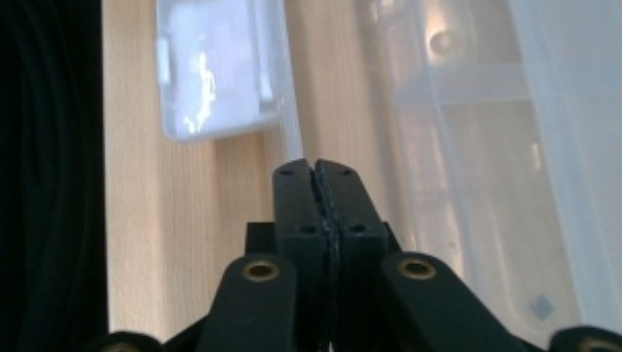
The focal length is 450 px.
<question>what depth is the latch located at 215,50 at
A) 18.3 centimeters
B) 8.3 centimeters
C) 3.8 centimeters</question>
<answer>A</answer>
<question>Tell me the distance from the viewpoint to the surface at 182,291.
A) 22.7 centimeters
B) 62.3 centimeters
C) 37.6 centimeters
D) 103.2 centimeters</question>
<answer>A</answer>
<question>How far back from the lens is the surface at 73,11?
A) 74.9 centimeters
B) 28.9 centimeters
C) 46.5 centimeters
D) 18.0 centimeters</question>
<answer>B</answer>
